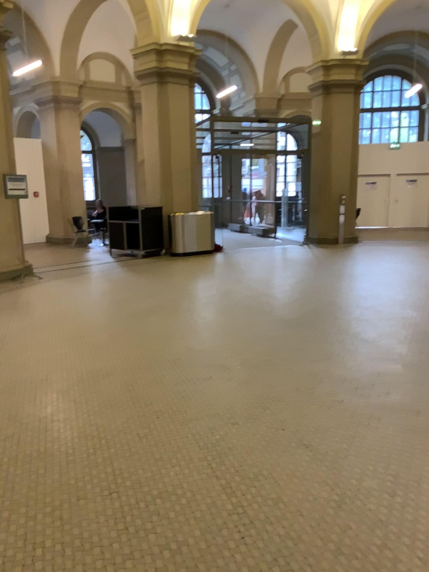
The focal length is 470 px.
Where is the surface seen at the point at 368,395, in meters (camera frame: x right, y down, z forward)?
(1.12, 0.81, 3.44)

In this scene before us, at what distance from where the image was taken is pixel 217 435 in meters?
2.92

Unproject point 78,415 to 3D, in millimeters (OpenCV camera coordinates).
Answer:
(-927, 887, 3193)

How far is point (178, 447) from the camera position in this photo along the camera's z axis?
280 cm

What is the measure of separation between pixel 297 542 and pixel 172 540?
54 centimetres

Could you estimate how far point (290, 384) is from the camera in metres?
3.67

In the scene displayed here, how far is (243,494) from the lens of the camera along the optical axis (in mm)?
2354

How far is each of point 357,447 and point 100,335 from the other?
3007 mm

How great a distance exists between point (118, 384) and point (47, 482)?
127cm

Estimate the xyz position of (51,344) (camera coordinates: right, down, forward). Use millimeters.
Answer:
(-1619, 590, 4668)

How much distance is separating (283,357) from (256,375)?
1.58 ft

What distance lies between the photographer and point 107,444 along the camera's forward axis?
2.82 meters

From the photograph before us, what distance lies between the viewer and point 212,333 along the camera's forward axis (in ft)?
16.3

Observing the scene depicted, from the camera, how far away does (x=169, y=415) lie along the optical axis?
3.19 m

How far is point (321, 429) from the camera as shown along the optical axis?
2971 mm

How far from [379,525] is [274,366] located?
6.48 ft

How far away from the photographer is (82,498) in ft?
7.68
